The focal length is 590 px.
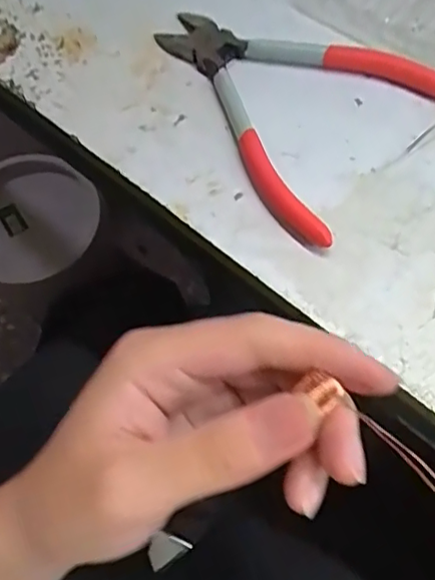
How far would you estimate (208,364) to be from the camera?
190 millimetres

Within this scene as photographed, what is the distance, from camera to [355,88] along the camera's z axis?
31.2 centimetres

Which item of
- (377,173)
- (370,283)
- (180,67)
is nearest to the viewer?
(370,283)

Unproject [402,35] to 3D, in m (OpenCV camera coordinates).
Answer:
(0.102, -0.140, 0.326)

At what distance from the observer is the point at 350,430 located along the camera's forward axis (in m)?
0.187

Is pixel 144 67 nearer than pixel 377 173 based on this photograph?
No

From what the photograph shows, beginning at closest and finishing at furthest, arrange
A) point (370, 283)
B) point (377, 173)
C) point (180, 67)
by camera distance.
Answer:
point (370, 283) → point (377, 173) → point (180, 67)

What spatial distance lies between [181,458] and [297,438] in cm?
3.5

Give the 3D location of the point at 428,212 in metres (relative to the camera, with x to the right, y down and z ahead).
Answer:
(0.101, -0.037, 0.280)

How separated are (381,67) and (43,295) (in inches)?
33.82

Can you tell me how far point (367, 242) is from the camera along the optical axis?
0.895ft

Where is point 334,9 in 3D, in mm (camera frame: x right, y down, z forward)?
(67, -159, 340)

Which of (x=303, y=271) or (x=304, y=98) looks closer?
(x=303, y=271)

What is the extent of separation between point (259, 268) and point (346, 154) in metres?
0.077

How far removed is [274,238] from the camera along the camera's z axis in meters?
0.273

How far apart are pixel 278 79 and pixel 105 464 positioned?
22.2 centimetres

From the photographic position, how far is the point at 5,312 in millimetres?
1068

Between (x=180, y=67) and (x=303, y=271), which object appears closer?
(x=303, y=271)

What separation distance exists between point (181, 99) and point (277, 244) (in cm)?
9.9

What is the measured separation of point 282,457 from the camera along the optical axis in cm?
17.3

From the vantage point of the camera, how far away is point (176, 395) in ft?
0.644

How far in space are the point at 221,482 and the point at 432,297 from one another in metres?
0.139

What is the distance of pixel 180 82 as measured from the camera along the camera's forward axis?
318mm
